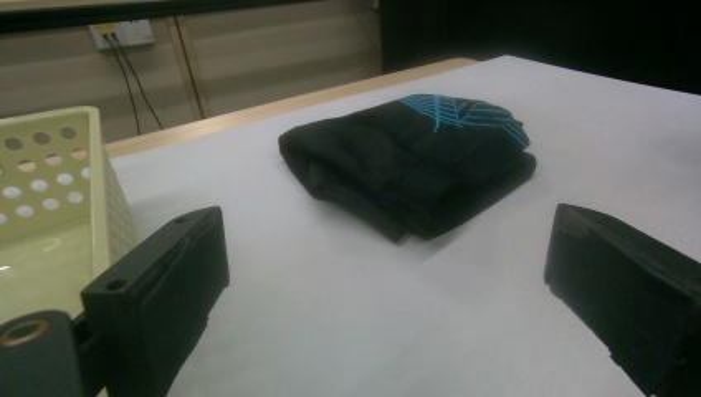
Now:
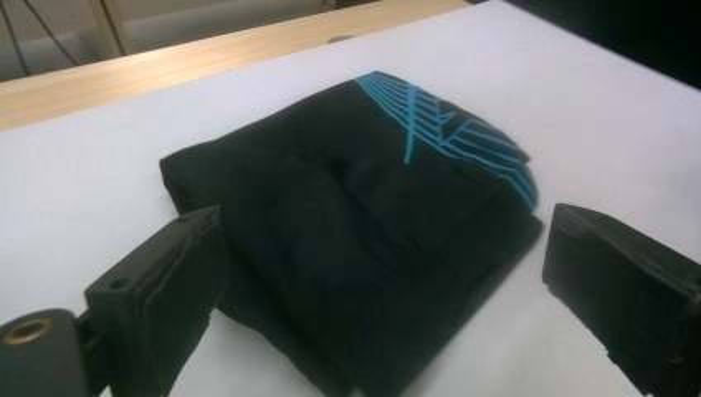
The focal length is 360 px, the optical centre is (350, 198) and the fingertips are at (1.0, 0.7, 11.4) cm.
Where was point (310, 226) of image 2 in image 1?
[374, 151]
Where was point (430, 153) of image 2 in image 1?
[451, 127]
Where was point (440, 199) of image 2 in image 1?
[457, 143]
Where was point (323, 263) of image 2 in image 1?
[383, 163]
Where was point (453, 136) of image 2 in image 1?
[466, 116]
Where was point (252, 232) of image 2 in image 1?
[340, 156]
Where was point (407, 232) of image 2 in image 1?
[436, 157]
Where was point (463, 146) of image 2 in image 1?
[473, 120]
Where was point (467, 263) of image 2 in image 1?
[476, 170]
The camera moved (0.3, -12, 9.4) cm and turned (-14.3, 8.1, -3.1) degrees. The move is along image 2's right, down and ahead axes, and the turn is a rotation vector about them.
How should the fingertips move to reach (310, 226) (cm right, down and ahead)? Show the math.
In image 1: (374, 151)
Lens distortion: small
Without the rotation = (374, 151) rotated by (14.3, -8.1, 3.1) degrees = (328, 54)
Disparity in y = 54 - 226 = -172 px
Pixels from centre = 54 - 198 = -144 px
Depth = (focal length · move down - pixels from centre · move ahead) / disparity = (360 · (-12) - (-144) · 9.4) / (-172) = (-4320 - (-1353.6)) / (-172) = -2966.4 / (-172) = 17.2 cm
Right of the camera = (x - centre x) · depth / focal length = (310 - 350) · 17.2 / 360 = -1.9 cm
Down from the camera = (y - centre y) · depth / focal length = (226 - 198) · 17.2 / 360 = 1.3 cm
Offset = (right, down, depth) - fingertips = (-1.9, 1.3, 17.2) - (1.0, 0.7, 11.4) = (-2.9, 0.6, 5.8) cm
Is that point where the fingertips would close? no
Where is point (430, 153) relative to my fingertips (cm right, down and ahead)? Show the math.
In image 1: (451, 127)
Lens distortion: small
Without the rotation = (451, 127) rotated by (14.3, -8.1, 3.1) degrees = (410, 35)
Disparity in y = 35 - 153 = -118 px
Pixels from centre = 35 - 198 = -163 px
Depth = (focal length · move down - pixels from centre · move ahead) / disparity = (360 · (-12) - (-163) · 9.4) / (-118) = (-4320 - (-1532.2)) / (-118) = -2787.8 / (-118) = 23.6 cm
Right of the camera = (x - centre x) · depth / focal length = (430 - 350) · 23.6 / 360 = 5.2 cm
Down from the camera = (y - centre y) · depth / focal length = (153 - 198) · 23.6 / 360 = -3.0 cm
Offset = (right, down, depth) - fingertips = (5.2, -3.0, 23.6) - (1.0, 0.7, 11.4) = (4.2, -3.7, 12.2) cm
Is that point where the fingertips would close? no
